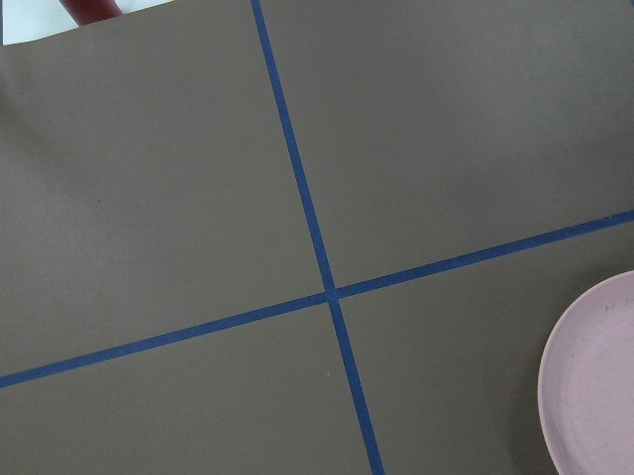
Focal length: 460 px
sensor-to-point at (291,459) distance: 38.9 cm
range to the point at (451,142): 46.5 cm
the point at (21,219) depth: 48.5 cm
camera-to-point at (92,260) distance: 46.2 cm
